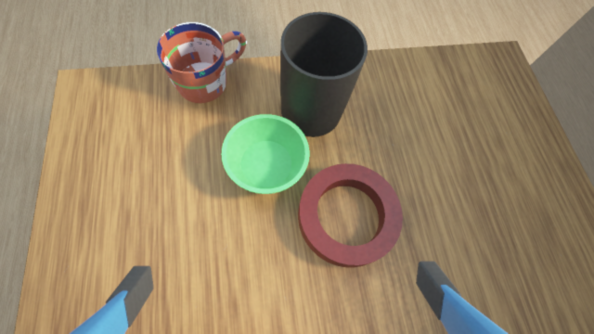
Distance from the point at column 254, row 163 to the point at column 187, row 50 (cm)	17.9cm
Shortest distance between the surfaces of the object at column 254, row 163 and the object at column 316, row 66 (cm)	0.8cm
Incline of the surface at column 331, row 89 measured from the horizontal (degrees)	89 deg
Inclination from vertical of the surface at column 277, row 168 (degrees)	90 deg
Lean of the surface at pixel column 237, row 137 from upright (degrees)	20 deg
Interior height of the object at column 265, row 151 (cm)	3.2cm
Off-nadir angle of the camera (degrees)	23 deg
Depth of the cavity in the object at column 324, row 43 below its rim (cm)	11.6cm
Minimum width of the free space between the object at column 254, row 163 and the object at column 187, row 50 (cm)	6.4cm
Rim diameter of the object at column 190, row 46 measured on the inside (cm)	7.4cm
